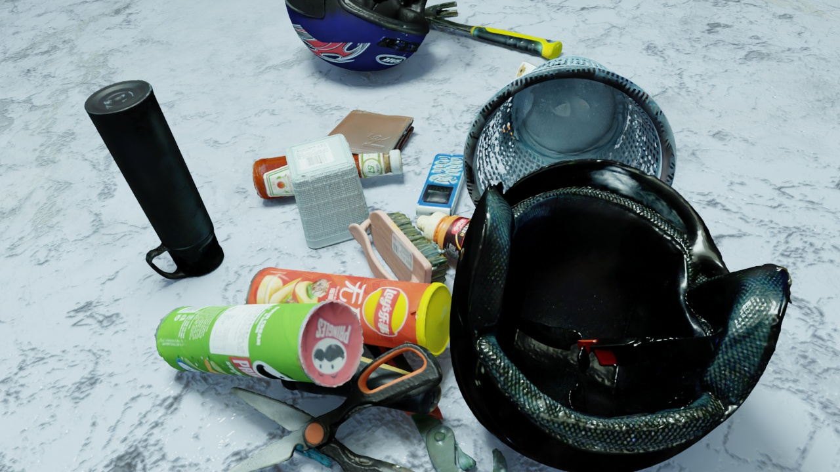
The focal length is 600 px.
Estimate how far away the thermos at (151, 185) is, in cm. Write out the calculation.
Opposite edges: (116, 82), (194, 276)
Physical span across the line of sight ≈ 23.9 cm
Span in the image = √((194 − 116)² + (276 − 82)²) = 209 px
Depth = focal length × physical span ÷ span in the image = 600 × 23.9 ÷ 209 = 68.6 cm
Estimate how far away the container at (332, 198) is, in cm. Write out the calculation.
Opposite edges: (315, 140), (342, 242)
Physical span across the line of sight ≈ 13.6 cm
Span in the image = √((342 − 315)² + (242 − 140)²) = 106 px
Depth = focal length × physical span ÷ span in the image = 600 × 13.6 ÷ 106 = 77.0 cm
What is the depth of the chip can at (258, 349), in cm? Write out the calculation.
Opposite edges: (155, 343), (363, 343)
Physical span across the line of sight ≈ 19.6 cm
Span in the image = 363 − 155 = 208 px
Depth = focal length × physical span ÷ span in the image = 600 × 19.6 ÷ 208 = 56.5 cm
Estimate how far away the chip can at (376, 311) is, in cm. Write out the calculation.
Opposite edges: (247, 302), (449, 320)
Physical span across the line of sight ≈ 21.2 cm
Span in the image = √((449 − 247)² + (320 − 302)²) = 203 px
Depth = focal length × physical span ÷ span in the image = 600 × 21.2 ÷ 203 = 62.7 cm
